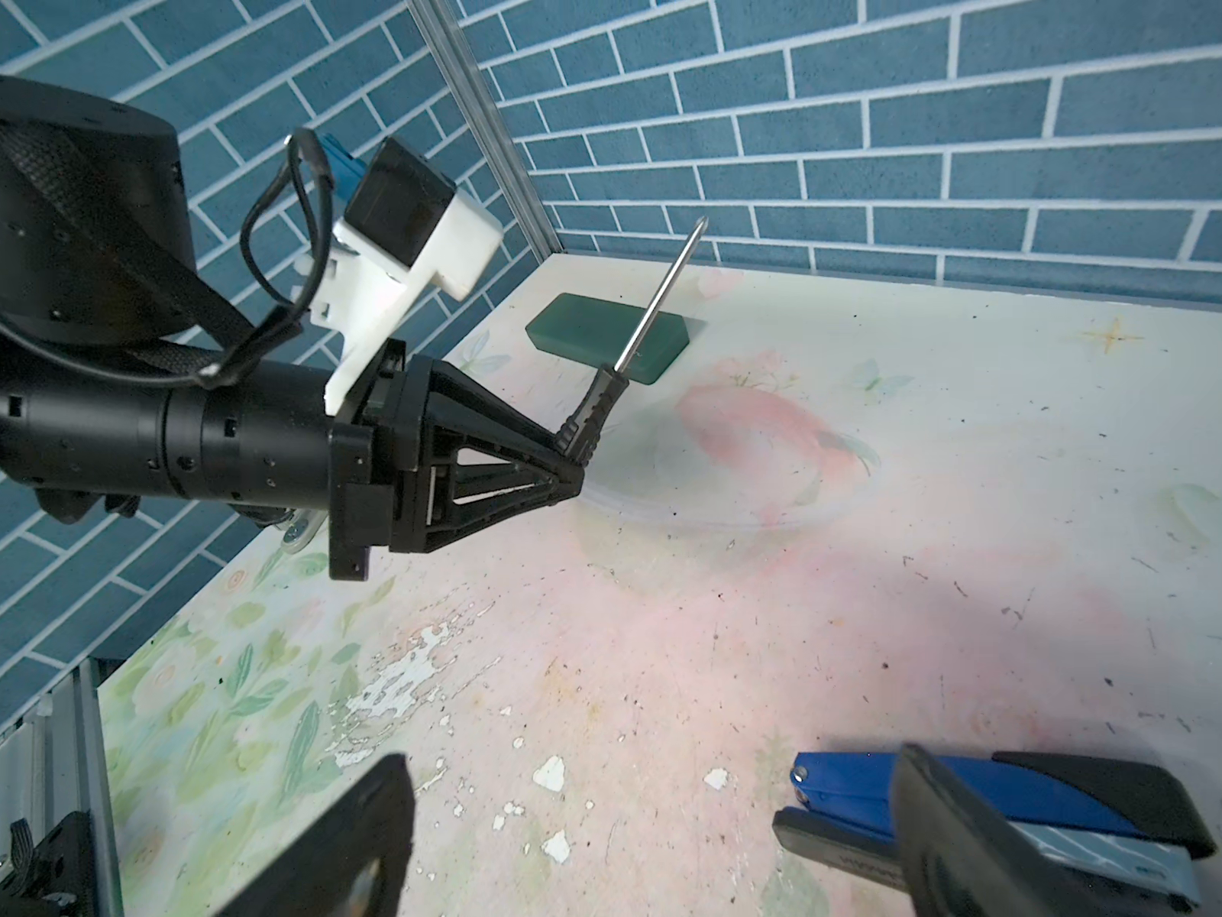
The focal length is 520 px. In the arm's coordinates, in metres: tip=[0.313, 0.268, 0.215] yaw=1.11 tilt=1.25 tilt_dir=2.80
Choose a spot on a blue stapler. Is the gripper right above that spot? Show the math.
Blue stapler: pixel (995, 842)
Spot straight below the gripper: (795, 905)
Gap right in the image ≈ 0.053 m
Gap up in the image ≈ -0.015 m (as if seen from straight overhead; perspective puts the point's pixel above the landing spot)
Image right, in the arm's axes = (cos(yaw), sin(yaw)) = (cos(1.11), sin(1.11)) = (0.445, 0.896)
Image up, in the arm's axes = (-sin(yaw), cos(yaw)) = (-0.896, 0.445)
Move = gap right * image right + gap up * image up = 0.053 * (0.445, 0.896) + (-0.015) * (-0.896, 0.445) = (0.037, 0.041) m
Goal = tip + move = (0.313, 0.268) + (0.037, 0.041) = (0.350, 0.309) m
Length of the move = sqrt(0.037^2 + 0.041^2) = 0.055 m
Lined up (within 0.02 m)? 0.055 >= 0.02, so no
